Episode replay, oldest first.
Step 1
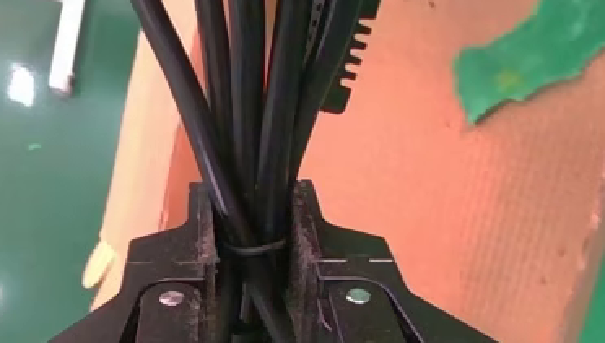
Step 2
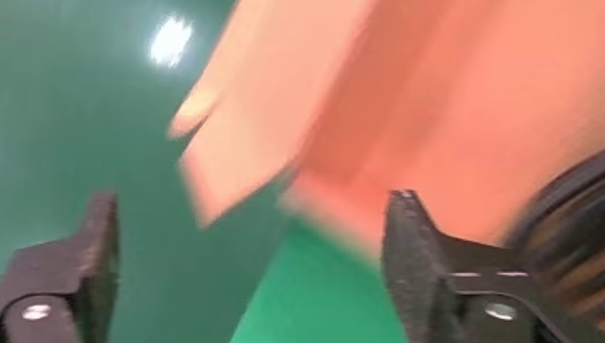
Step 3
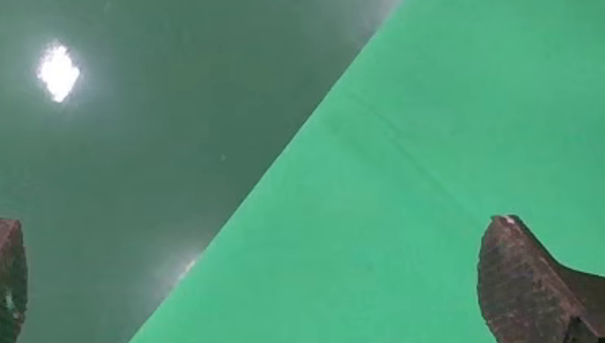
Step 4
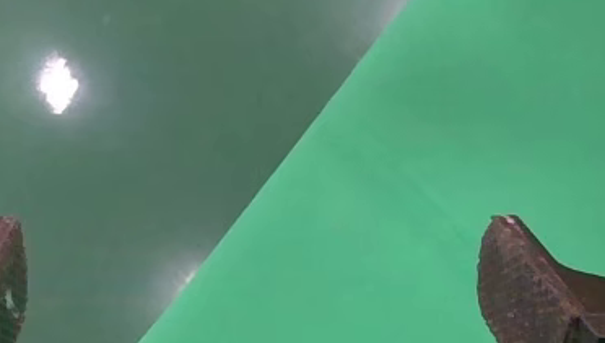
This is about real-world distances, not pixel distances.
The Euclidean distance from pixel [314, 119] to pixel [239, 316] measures 12.1 cm.
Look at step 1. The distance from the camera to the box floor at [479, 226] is 29.5 cm.
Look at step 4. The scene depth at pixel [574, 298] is 12.8 cm.
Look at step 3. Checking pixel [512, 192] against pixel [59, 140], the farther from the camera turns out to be pixel [59, 140].
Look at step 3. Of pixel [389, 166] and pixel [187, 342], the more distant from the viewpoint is pixel [187, 342].
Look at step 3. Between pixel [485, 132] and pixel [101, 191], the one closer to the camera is pixel [485, 132].
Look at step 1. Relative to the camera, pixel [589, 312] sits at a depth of 27.3 cm.
